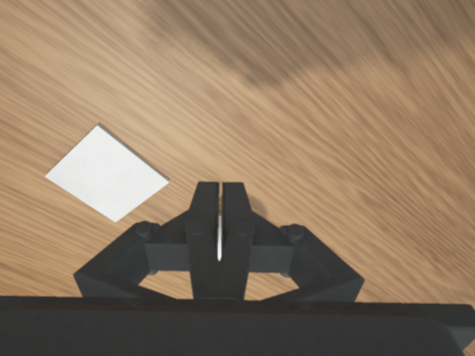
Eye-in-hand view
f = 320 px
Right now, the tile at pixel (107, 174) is 9 centimeters from the gripper tips.
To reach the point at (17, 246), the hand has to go left.
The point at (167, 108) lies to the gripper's left.
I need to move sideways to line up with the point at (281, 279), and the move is 5 centimeters right.
